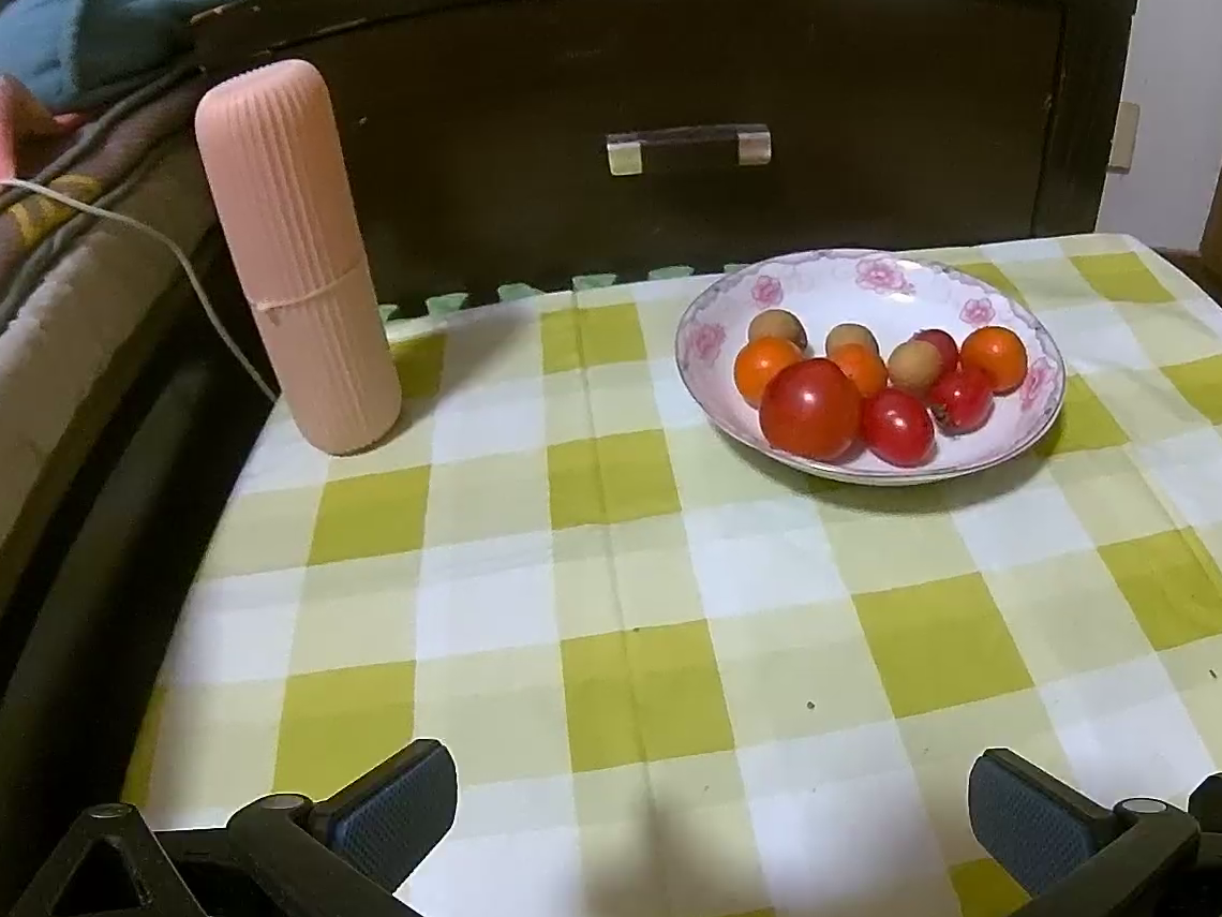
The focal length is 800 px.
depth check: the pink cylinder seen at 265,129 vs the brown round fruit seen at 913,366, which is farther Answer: The brown round fruit sits farther back.
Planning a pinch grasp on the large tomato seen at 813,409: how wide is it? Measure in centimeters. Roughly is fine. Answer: The large tomato seen at 813,409: about 4 centimeters.
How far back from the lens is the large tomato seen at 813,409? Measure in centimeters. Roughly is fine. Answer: I'd say 31 centimeters.
